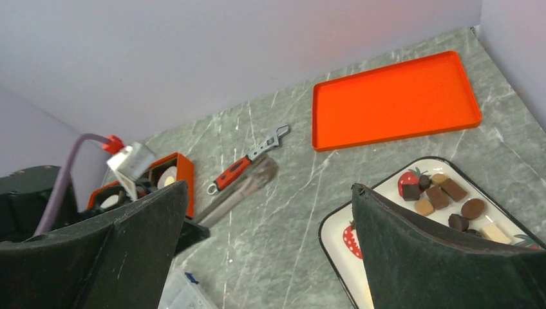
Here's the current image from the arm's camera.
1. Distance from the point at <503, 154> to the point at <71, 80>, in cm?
Roughly 101.4 centimeters.
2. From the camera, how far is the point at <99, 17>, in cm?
Looks like 62.6 centimeters.
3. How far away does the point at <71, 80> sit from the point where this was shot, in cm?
Its depth is about 76.4 centimeters.
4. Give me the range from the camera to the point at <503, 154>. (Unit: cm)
Somewhere near 46.1 centimeters.
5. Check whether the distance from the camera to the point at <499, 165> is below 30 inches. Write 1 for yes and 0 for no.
1
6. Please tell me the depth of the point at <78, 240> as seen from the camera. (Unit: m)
That's 0.071 meters.
